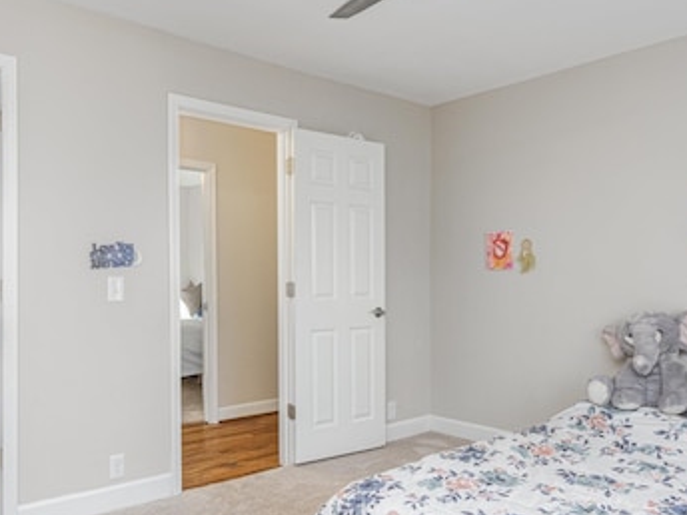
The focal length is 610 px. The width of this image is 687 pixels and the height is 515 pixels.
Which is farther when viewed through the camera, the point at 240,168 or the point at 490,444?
the point at 240,168

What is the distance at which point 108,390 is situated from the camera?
10.1 ft

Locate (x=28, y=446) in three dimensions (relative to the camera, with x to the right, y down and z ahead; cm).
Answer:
(-147, 88, 281)

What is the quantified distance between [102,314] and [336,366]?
157 centimetres

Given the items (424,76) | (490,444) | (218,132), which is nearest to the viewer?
(490,444)

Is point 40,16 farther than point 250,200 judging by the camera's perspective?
No

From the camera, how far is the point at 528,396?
408 centimetres

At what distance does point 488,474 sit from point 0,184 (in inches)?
97.2

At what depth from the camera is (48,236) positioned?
2899 mm

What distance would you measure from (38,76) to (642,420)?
3360 millimetres

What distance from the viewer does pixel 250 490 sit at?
3364mm

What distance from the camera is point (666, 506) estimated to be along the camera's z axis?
82.3 inches

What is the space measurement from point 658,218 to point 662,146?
0.41 m

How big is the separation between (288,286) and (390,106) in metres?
1.61

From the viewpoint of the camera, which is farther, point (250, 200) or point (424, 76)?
point (250, 200)

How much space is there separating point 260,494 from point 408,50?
8.70 ft

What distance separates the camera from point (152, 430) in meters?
3.22

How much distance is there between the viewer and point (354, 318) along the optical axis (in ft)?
13.6

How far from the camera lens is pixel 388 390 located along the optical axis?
4.44 m

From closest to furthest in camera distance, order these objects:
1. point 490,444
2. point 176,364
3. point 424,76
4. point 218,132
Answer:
point 490,444 → point 176,364 → point 424,76 → point 218,132

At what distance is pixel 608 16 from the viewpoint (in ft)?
10.4

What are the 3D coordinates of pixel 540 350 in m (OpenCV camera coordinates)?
(1.29, 0.61, 4.03)

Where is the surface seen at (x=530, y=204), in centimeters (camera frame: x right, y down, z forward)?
(124, -35, 412)
